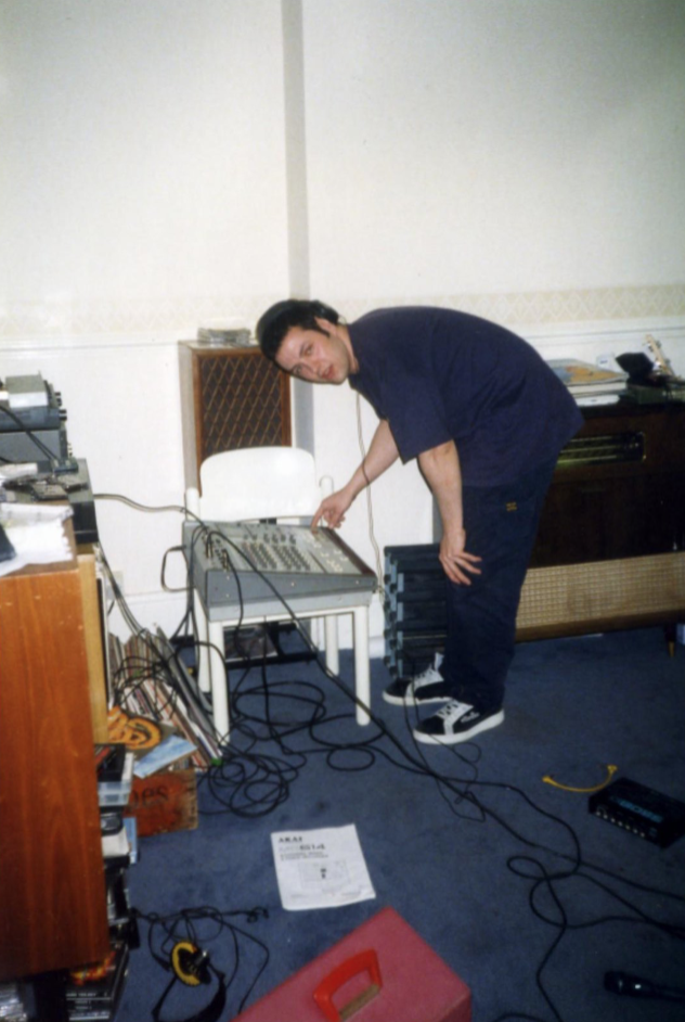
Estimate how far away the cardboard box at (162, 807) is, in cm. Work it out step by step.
Edges: (126, 809), (198, 810)
Real size ≈ 17.6 cm
Size in pixels = √((198 − 126)² + (810 − 809)²) = 72 px
Focal length ≈ 800 px
Depth = focal length × real size / size in pixels = 800 × 17.6 / 72 = 195.6 cm
